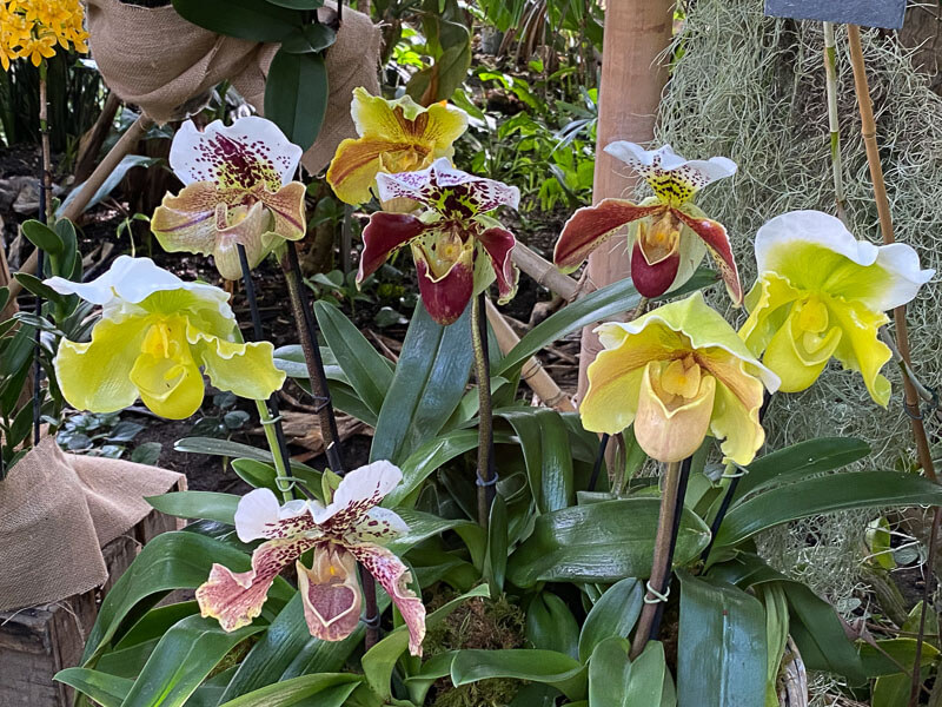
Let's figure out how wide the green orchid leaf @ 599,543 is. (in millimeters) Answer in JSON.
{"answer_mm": 43}
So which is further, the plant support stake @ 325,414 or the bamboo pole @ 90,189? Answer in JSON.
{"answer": "bamboo pole"}
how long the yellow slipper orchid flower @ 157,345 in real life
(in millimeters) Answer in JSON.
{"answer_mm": 108}
